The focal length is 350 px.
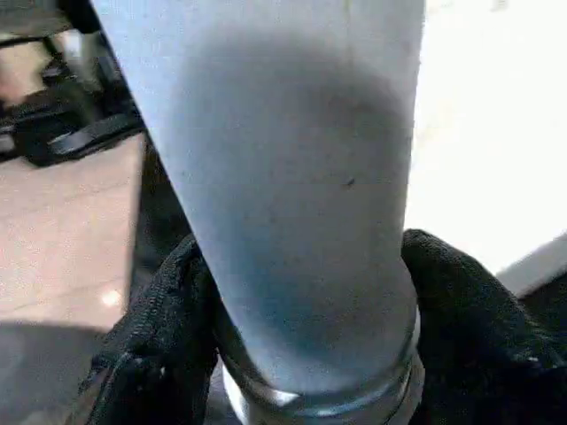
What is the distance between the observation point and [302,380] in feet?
0.243

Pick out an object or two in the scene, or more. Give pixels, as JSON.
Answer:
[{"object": "tube", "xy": [292, 204]}]

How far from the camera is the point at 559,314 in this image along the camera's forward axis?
0.148 meters

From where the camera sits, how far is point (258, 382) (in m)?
0.079

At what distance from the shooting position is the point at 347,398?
0.251 ft

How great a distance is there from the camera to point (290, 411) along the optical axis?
0.257ft

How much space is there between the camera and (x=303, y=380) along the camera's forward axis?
2.91 inches
